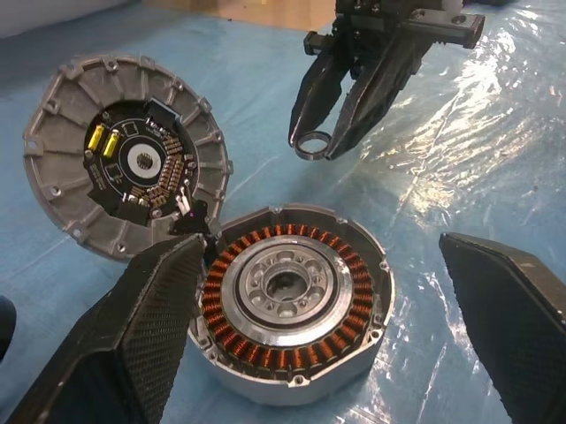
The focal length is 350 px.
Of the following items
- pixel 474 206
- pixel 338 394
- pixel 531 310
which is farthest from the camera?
pixel 474 206

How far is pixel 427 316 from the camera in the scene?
0.569 feet

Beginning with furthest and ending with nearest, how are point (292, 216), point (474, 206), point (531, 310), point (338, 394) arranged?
point (474, 206) → point (292, 216) → point (338, 394) → point (531, 310)

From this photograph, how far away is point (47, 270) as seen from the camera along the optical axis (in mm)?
197

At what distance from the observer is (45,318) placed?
0.175 m

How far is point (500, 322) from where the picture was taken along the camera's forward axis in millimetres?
77

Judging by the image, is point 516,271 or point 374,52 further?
point 374,52

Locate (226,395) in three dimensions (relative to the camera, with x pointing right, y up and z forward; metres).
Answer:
(-0.024, -0.078, 0.151)

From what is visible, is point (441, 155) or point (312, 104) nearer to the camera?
point (312, 104)

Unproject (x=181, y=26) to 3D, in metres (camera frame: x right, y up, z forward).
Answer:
(-0.155, 0.297, 0.531)

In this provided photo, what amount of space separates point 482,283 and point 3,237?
10.25 inches

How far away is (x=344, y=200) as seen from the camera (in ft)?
0.776

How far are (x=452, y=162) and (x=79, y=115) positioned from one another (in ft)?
0.799

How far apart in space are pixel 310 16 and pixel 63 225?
0.532m

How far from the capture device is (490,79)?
339 millimetres

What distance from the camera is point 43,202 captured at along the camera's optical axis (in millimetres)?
120

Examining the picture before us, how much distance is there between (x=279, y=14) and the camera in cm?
54.5

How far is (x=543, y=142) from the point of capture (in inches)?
10.77

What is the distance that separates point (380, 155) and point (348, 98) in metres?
0.108

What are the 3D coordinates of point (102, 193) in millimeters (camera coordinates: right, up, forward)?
(-72, 10, 138)

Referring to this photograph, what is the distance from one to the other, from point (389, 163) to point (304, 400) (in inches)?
7.25

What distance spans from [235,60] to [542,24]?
384mm
